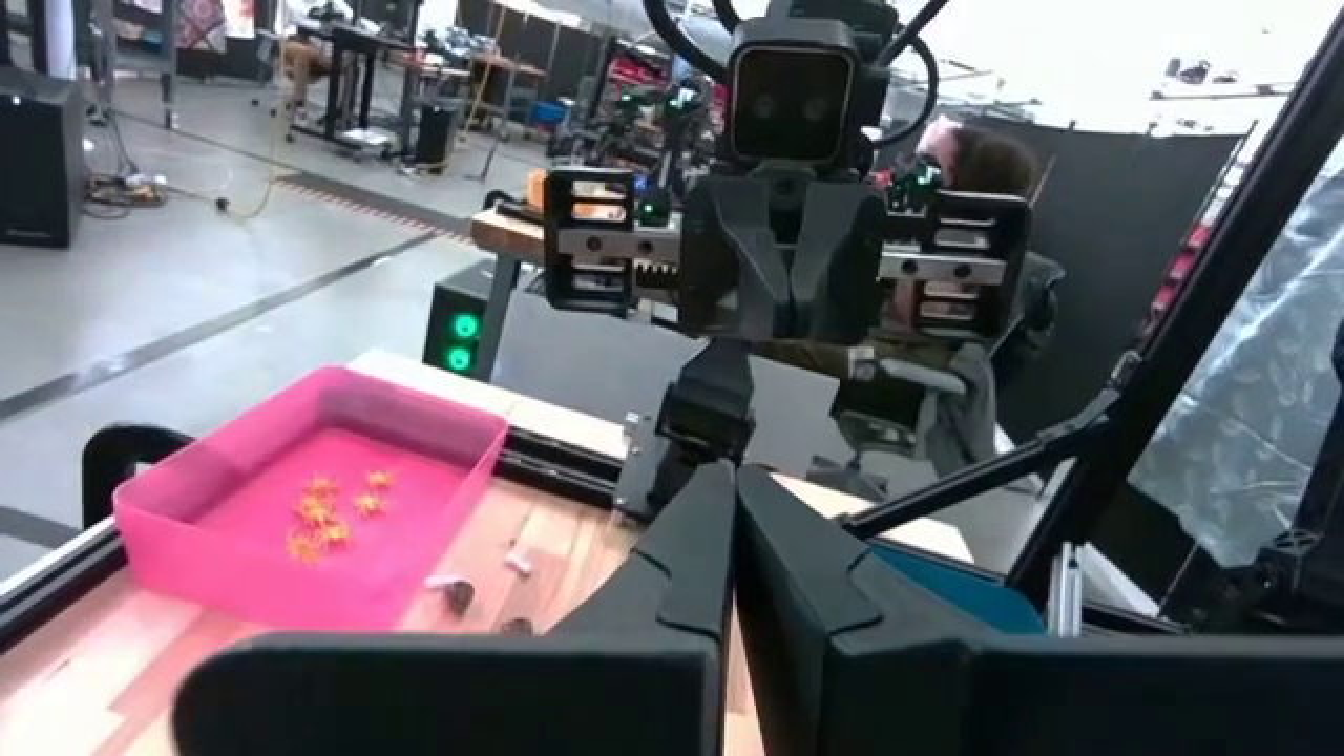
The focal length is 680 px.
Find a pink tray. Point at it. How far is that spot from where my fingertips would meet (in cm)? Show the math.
Where the fingertips would meet: at (739, 502), depth: about 11.0 cm
Pink tray: at (179, 528), depth: about 41.4 cm
Ahead = object depth - fingertip depth = 41.4 - 11.0 = 30.4 cm
Right of the fingertips: about -31.6 cm
Down from the fingertips: about 7.0 cm
Straight-line distance = sqrt(ahead^2 + right^2 + down^2) = sqrt(30.4^2 + (-31.6)^2 + 7.0^2) = 44.4 cm
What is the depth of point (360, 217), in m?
4.373
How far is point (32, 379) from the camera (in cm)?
199.1
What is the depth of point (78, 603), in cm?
42.0
